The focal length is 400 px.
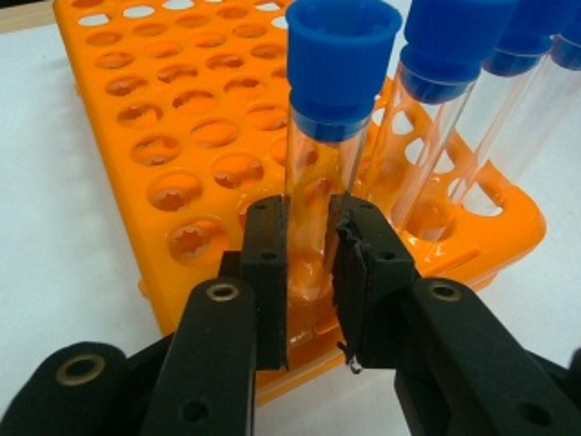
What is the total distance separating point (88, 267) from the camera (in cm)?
16.4

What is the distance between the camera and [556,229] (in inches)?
7.53

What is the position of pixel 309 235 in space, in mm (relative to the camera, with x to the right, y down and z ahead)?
(4, 4, 82)

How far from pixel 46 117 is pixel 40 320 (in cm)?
13.2

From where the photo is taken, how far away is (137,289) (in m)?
0.159

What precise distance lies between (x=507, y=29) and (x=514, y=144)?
5.2 cm

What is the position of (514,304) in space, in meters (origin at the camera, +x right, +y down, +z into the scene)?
(0.092, 0.035, 0.165)

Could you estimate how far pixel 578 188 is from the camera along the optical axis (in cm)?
21.0

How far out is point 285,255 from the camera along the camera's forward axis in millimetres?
78

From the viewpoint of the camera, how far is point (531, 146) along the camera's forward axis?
116mm

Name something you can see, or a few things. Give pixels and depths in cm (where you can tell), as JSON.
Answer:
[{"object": "orange rack", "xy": [187, 137], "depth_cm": 14.6}, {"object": "clear test tube", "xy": [320, 173]}]

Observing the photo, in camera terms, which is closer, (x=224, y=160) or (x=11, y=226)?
(x=224, y=160)

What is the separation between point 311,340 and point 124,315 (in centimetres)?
9.5

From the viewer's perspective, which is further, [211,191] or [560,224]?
[560,224]

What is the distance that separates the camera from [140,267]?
11.4cm

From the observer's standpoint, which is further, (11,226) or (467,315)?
(11,226)

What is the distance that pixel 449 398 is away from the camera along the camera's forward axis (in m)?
0.057

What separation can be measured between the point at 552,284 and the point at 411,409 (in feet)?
0.440
